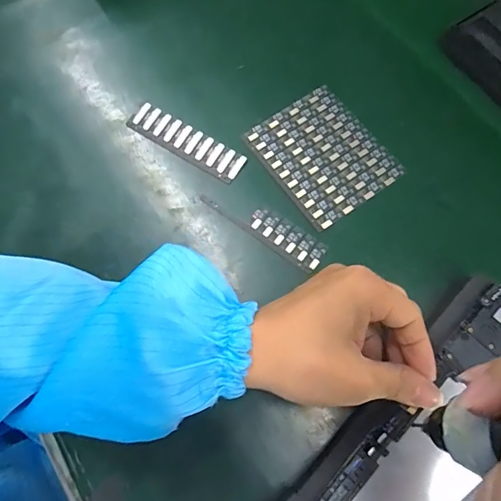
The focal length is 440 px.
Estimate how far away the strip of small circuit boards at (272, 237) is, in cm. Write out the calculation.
Edge pixels: (202, 195), (316, 269)
Real span: about 9.8 cm
Span in the image = sqrt((316 - 202)^2 + (269 - 195)^2) = 136 px
Distance from the camera = focal length * real span / span in the image = 440 * 9.8 / 136 = 31.7 cm
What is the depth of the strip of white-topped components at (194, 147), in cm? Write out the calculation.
Edge pixels: (134, 113), (239, 172)
Real span: about 9.3 cm
Span in the image = sqrt((239 - 134)^2 + (172 - 113)^2) = 120 px
Distance from the camera = focal length * real span / span in the image = 440 * 9.3 / 120 = 34.1 cm
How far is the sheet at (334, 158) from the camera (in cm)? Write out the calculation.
Edge pixels: (285, 107), (363, 203)
Real span: about 9.4 cm
Span in the image = sqrt((363 - 285)^2 + (203 - 107)^2) = 124 px
Distance from the camera = focal length * real span / span in the image = 440 * 9.4 / 124 = 33.4 cm
